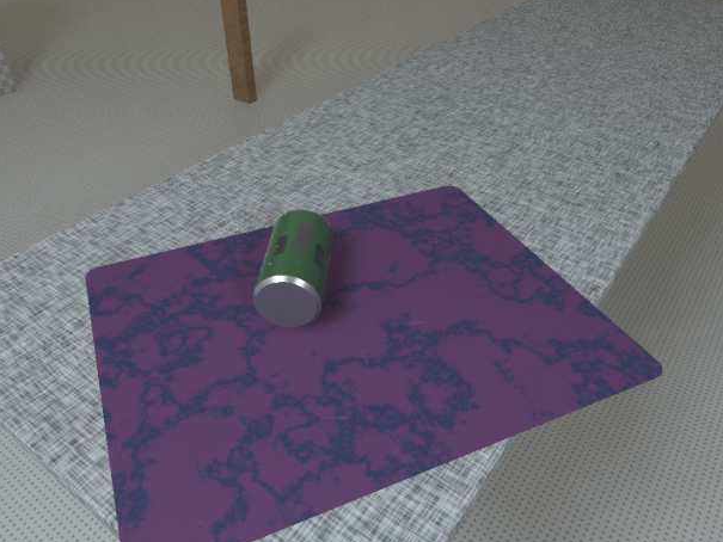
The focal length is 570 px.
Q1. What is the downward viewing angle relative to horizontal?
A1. 38°.

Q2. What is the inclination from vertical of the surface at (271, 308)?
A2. 0°.

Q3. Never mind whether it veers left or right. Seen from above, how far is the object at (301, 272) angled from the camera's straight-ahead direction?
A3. 3°.

